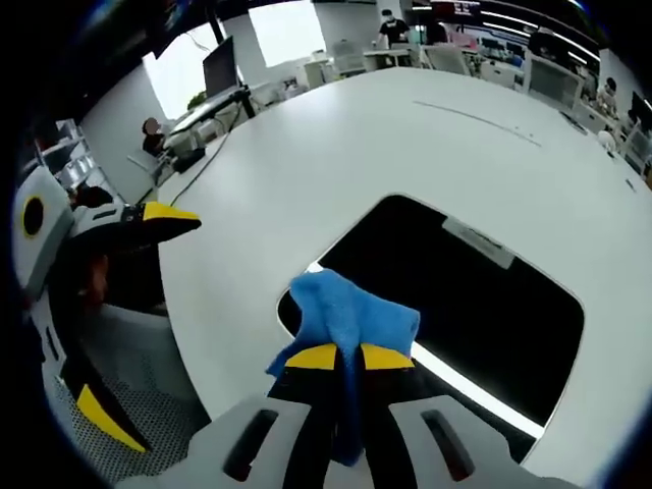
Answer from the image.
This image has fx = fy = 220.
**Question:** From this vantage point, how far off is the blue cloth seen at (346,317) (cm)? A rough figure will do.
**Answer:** 12 cm

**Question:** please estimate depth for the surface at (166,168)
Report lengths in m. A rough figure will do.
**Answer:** 1.83 m

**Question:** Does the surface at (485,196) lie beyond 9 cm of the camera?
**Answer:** Yes

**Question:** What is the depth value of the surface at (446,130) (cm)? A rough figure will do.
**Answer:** 28 cm

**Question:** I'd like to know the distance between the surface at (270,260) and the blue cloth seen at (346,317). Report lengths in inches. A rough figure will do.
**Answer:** 4 in

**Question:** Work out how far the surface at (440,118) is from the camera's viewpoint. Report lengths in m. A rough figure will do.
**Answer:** 0.31 m

